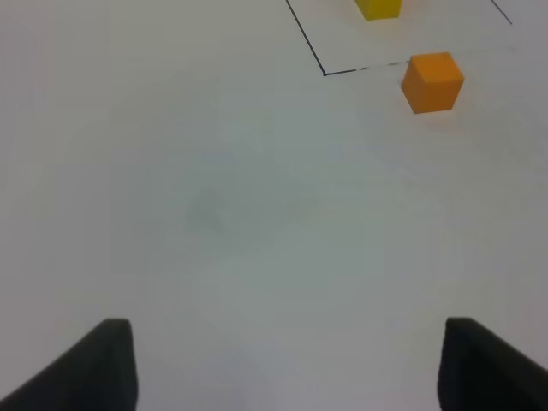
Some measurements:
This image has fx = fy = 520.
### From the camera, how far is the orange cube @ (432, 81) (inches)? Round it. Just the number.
19

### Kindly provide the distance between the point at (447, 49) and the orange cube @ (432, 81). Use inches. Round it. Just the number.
5

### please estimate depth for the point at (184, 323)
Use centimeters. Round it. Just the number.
38

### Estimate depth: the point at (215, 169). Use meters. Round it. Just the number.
0.47

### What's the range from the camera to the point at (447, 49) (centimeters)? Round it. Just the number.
58

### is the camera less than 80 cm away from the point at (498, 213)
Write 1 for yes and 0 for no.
1

